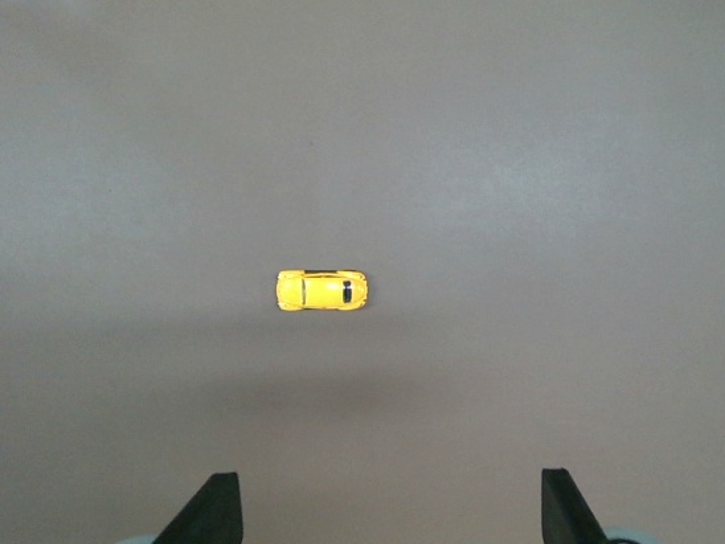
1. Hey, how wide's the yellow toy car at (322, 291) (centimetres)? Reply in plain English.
Side to side, the width of the yellow toy car at (322, 291) is about 4.3 cm.
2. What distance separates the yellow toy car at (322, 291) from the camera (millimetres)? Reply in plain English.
The camera is separated from the yellow toy car at (322, 291) by 576 mm.
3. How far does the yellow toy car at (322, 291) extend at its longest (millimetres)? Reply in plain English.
At its longest, the yellow toy car at (322, 291) measures roughly 105 mm.
